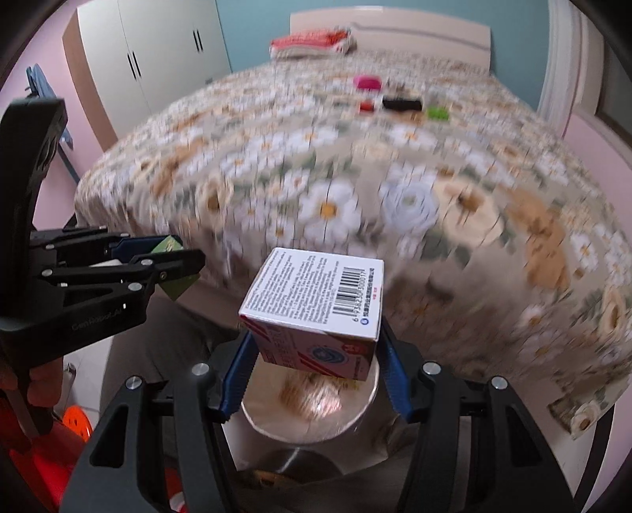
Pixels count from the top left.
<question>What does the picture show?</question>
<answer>A black and blue gripper holds a small printed box over a white round container, in front of a bed with a floral cover.</answer>
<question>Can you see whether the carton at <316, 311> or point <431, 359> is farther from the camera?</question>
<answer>Point <431, 359> is further.</answer>
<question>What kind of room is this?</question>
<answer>A bedroom</answer>
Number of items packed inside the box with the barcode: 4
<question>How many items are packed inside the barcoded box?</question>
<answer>4 items</answer>
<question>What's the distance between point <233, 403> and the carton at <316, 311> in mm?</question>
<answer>My estimate is 45 mm.</answer>
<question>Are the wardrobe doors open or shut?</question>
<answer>Shut</answer>
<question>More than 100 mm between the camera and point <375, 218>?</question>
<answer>Yes.</answer>
